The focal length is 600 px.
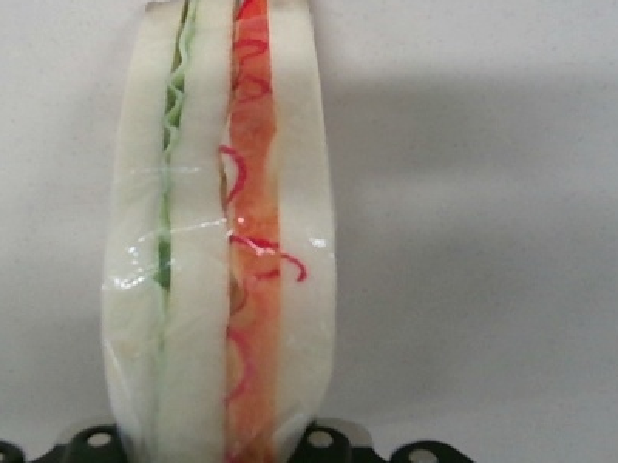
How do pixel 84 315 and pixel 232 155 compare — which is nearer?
pixel 232 155

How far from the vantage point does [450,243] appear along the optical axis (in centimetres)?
20.3

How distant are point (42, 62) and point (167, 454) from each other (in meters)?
0.124

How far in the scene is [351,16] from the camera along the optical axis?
174mm

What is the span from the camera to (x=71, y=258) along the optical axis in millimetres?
196

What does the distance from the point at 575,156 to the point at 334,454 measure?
0.427 feet

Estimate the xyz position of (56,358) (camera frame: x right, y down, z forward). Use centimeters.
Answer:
(-9.0, 4.5, 21.0)

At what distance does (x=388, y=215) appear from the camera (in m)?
0.197

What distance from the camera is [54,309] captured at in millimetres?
203

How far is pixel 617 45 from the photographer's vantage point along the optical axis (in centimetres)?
18.2

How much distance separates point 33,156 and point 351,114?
101mm

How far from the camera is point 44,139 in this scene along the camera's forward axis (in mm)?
181

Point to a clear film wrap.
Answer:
(218, 246)

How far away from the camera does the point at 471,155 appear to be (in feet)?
0.629

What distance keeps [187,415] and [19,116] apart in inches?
4.65

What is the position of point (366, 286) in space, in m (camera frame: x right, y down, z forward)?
(0.019, 0.018, 0.207)

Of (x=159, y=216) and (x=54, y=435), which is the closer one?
(x=159, y=216)

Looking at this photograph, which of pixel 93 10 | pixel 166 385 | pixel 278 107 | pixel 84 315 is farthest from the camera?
pixel 84 315
